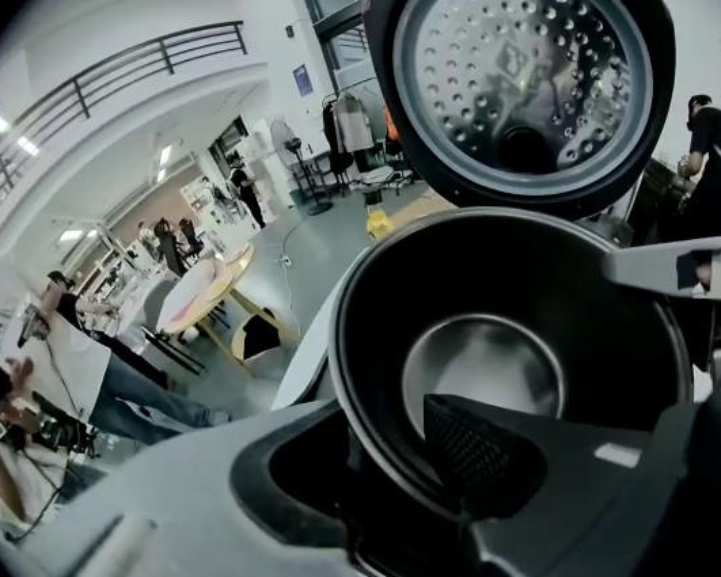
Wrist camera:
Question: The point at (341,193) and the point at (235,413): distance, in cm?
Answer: 330.3 centimetres or so.

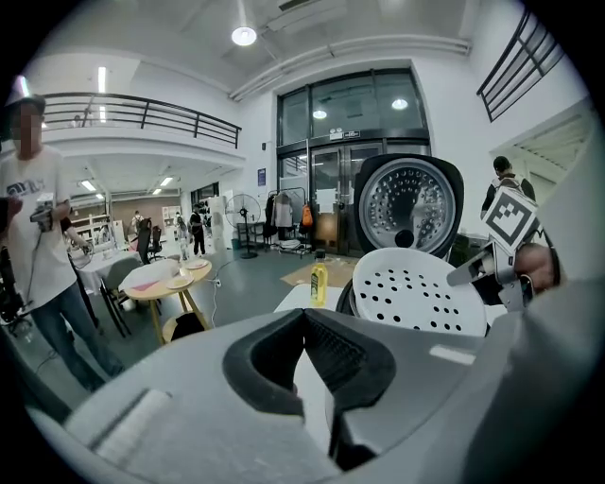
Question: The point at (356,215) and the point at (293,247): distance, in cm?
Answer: 304.8 centimetres or so.

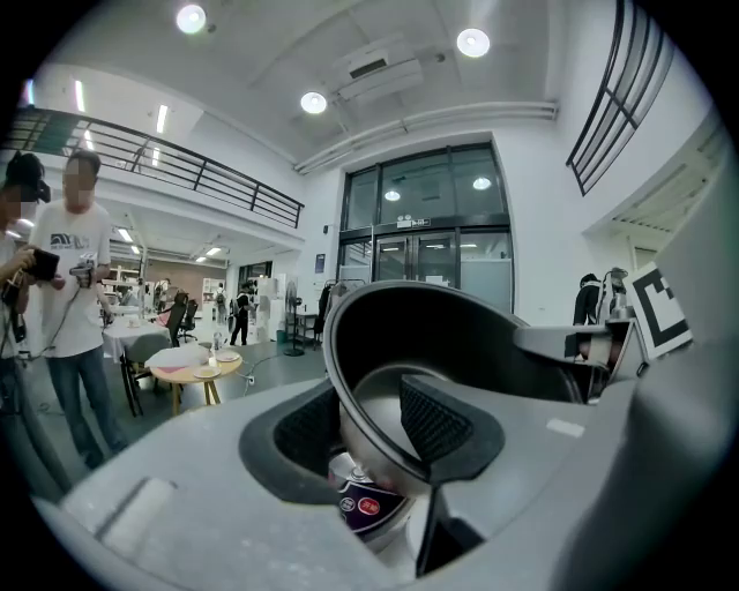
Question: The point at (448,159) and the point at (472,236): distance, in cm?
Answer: 180.8 centimetres or so.

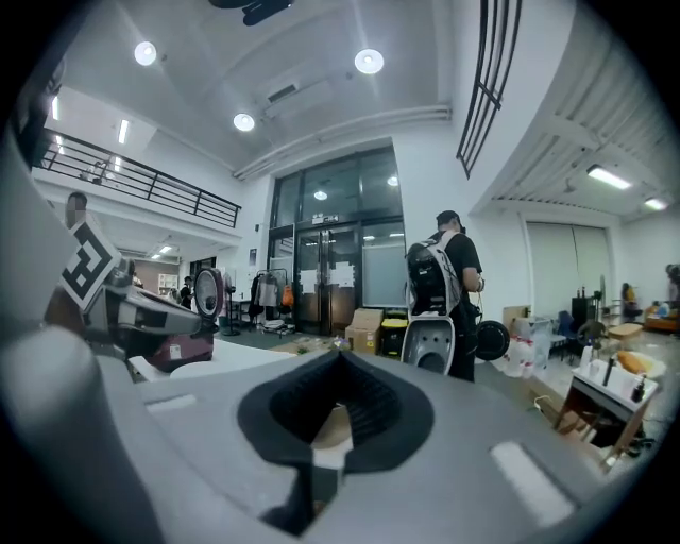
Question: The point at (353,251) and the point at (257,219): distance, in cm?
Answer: 294.0 centimetres or so.

